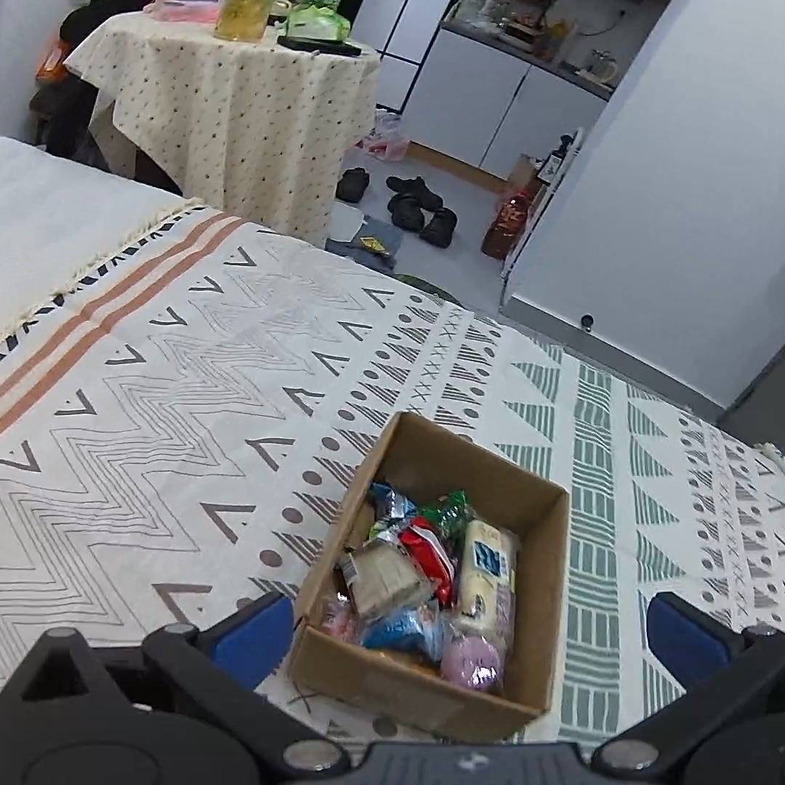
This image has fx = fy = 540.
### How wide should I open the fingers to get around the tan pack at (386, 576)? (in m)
0.050 m

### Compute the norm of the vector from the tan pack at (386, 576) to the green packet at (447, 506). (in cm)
9.0 cm

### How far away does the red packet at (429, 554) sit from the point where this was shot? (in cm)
38.2 cm

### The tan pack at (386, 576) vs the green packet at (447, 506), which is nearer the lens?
the tan pack

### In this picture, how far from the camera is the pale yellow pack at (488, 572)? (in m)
0.392 m

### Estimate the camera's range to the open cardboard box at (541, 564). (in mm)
400 mm

